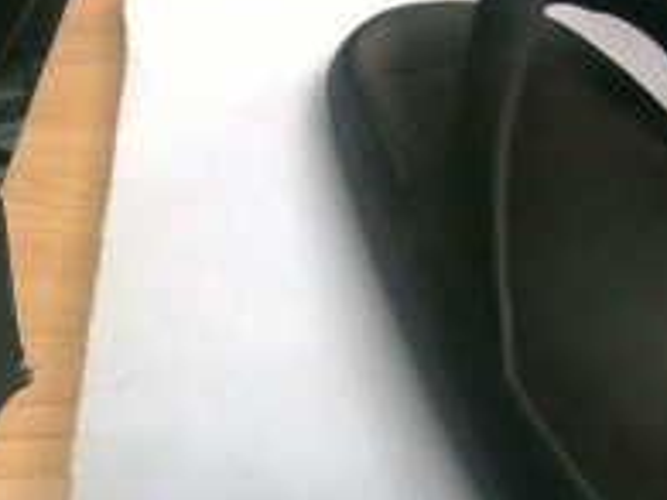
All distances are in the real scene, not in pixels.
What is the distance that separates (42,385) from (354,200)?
0.11 metres

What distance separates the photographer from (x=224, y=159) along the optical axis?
24.8cm

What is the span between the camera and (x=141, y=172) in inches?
9.34

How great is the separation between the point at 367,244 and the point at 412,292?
47 mm

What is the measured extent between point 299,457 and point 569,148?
0.14 m

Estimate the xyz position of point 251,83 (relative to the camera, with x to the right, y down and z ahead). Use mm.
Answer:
(-33, -67, 294)

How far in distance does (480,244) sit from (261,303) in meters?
0.06

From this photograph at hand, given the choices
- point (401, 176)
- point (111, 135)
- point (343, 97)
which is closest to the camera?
point (401, 176)

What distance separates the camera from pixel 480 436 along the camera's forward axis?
5.67 inches

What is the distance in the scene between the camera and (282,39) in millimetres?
331

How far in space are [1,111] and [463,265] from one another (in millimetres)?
1522

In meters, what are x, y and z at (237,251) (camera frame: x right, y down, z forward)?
(-0.027, 0.000, 0.211)

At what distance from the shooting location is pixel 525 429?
0.455ft

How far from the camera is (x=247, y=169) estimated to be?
0.25 m

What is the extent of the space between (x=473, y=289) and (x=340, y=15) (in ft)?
0.78

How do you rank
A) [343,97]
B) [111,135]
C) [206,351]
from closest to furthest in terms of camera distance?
1. [206,351]
2. [343,97]
3. [111,135]

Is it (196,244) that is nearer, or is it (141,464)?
(141,464)

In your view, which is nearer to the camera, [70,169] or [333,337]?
[333,337]

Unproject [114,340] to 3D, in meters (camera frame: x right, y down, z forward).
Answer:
(-0.053, 0.022, 0.179)

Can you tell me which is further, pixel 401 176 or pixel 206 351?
pixel 401 176

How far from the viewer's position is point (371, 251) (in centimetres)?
21.6

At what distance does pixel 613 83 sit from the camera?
0.927 ft

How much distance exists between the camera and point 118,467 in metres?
0.15
